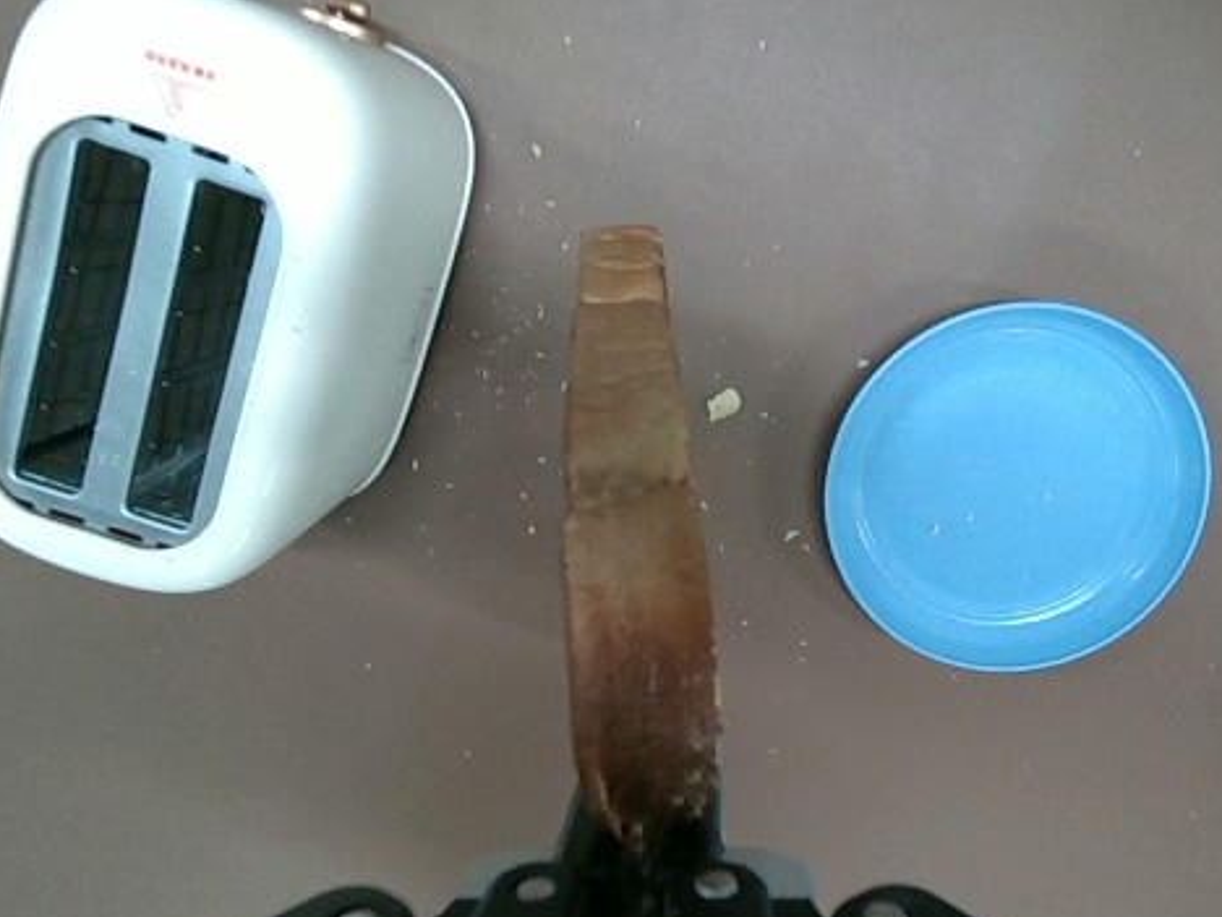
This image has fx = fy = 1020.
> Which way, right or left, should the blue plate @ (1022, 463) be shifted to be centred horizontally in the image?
left
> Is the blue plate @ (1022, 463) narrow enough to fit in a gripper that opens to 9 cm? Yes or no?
no
